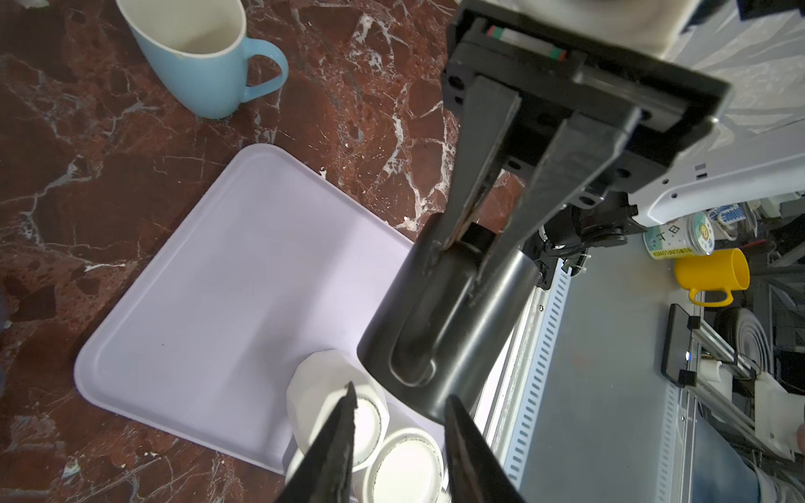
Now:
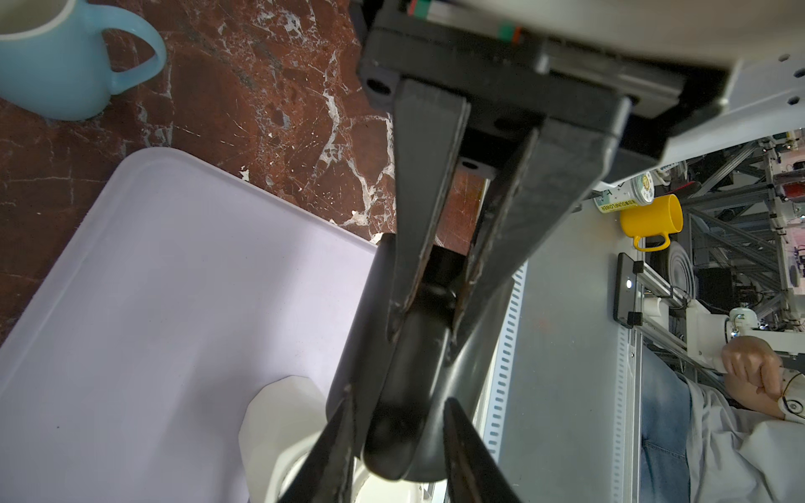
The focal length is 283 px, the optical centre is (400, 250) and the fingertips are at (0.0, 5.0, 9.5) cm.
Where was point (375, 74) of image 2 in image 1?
[456, 72]
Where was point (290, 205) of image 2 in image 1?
[355, 203]
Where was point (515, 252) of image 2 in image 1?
[539, 211]
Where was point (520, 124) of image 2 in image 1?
[555, 119]
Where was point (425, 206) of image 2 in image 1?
[474, 166]
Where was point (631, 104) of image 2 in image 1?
[641, 113]
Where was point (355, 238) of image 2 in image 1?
[404, 239]
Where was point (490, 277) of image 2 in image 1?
[516, 229]
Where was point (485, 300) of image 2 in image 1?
[510, 250]
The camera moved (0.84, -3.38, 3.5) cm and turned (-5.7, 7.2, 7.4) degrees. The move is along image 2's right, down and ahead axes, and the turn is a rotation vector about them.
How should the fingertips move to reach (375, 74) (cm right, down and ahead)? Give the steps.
Match in image 1: (456, 72)
Lens distortion: small, but non-square pixels can throw off triangulation
Depth by eye: about 8.1 cm
Right of the camera: about -0.7 cm
Down from the camera: about -4.7 cm
Offset = (right, down, depth) - fingertips = (-0.7, -4.7, 8.1) - (0.0, 5.0, 9.5) = (-0.7, -9.7, -1.4) cm
Between the fingers? no
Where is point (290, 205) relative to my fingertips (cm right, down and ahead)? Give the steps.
Match in image 1: (355, 203)
Lens distortion: small
With the camera's turn undone = (355, 203) rotated by (5.7, -7.2, -7.4) degrees = (308, 181)
Disparity in y = 181 - 205 = -24 px
Pixels from centre = 181 - 250 = -69 px
Depth = (focal length * move down - pixels from centre * move ahead) / disparity = (283 * (-3.38) - (-69) * 3.5) / (-24) = (-956.54 - (-241.5)) / (-24) = -715.04 / (-24) = 29.8 cm
Right of the camera: about -11.7 cm
Down from the camera: about -4.4 cm
Offset = (right, down, depth) - fingertips = (-11.7, -4.4, 29.8) - (0.0, 5.0, 9.5) = (-11.7, -9.4, 20.3) cm
Between the fingers? no
